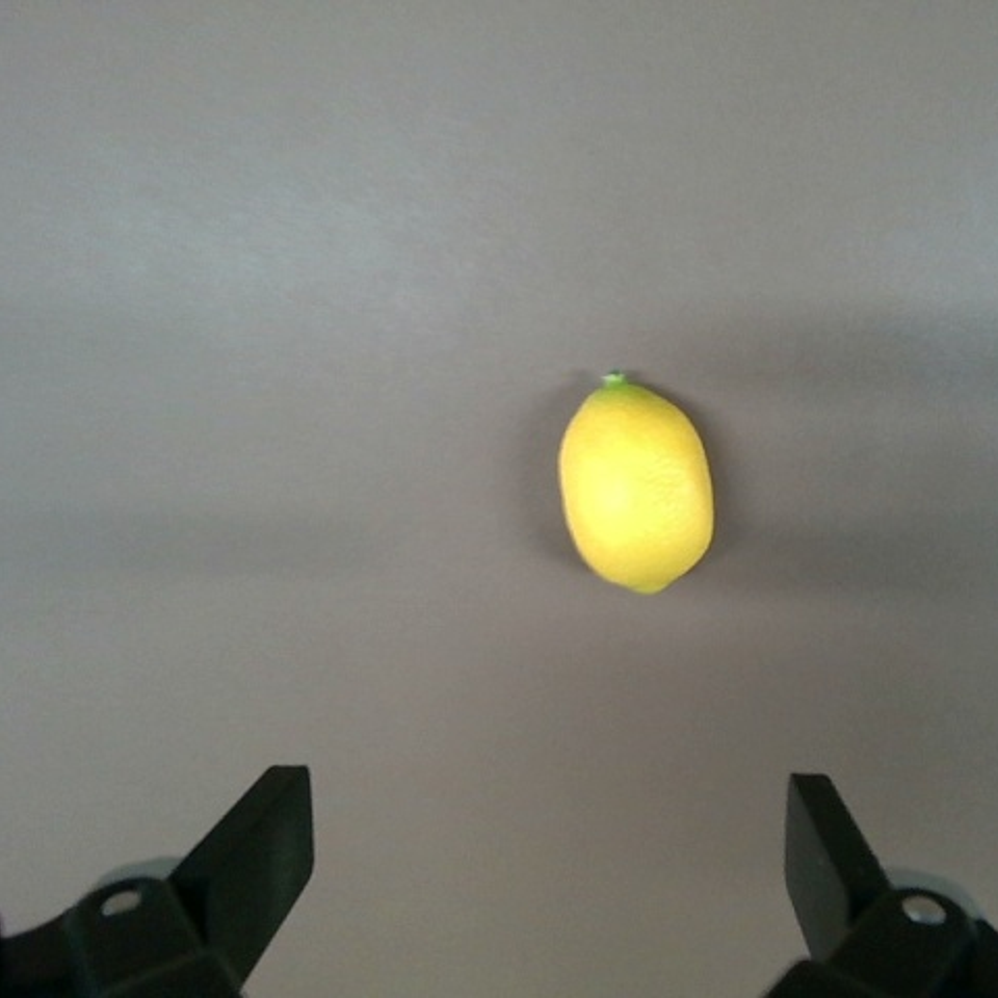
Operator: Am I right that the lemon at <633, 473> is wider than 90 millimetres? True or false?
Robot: false
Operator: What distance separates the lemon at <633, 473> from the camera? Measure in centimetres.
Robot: Close to 31.3 centimetres.
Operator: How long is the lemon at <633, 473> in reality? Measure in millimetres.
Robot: Somewhere around 92 millimetres.
